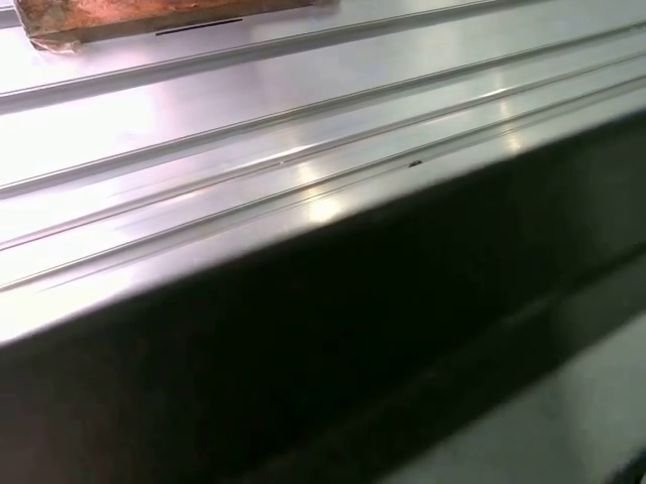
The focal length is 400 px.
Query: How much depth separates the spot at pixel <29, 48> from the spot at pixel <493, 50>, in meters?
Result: 0.083
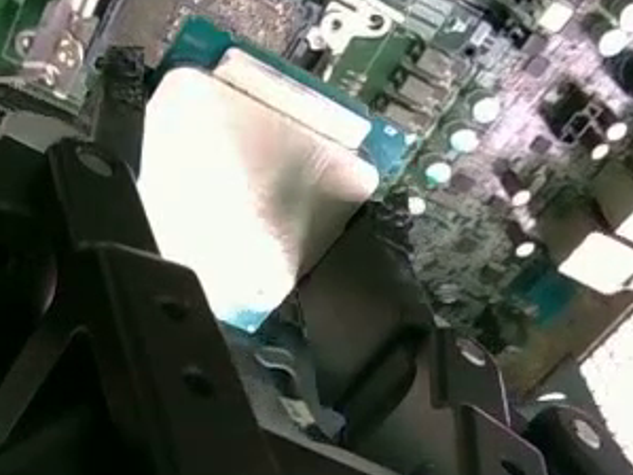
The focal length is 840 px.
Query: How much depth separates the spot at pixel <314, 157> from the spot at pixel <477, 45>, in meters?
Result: 0.128
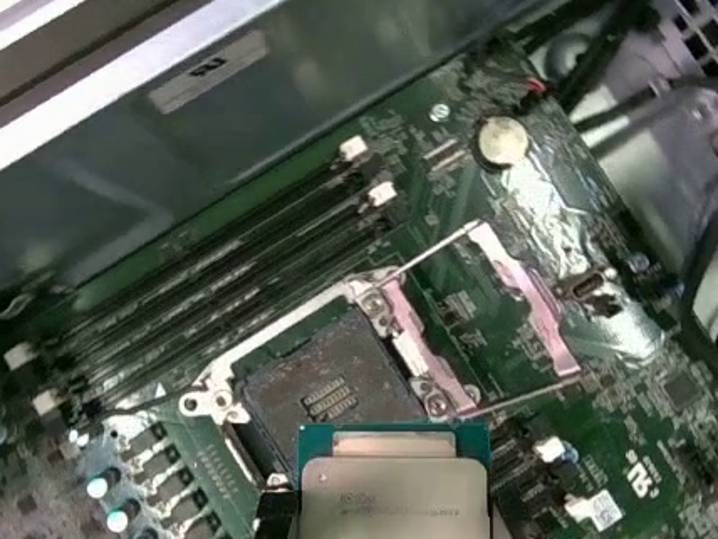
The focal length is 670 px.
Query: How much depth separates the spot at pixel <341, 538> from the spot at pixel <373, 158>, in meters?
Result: 0.104
